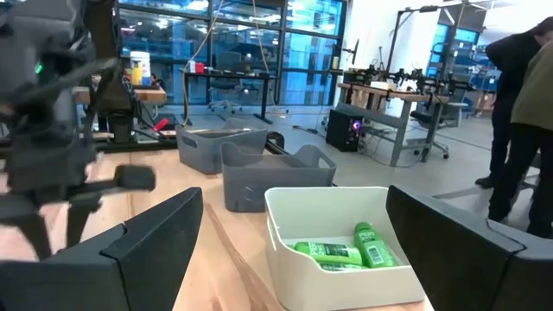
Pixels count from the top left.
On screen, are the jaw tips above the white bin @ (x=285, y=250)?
yes
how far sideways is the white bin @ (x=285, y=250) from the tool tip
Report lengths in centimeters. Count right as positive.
-0.1
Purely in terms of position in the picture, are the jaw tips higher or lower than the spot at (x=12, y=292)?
higher
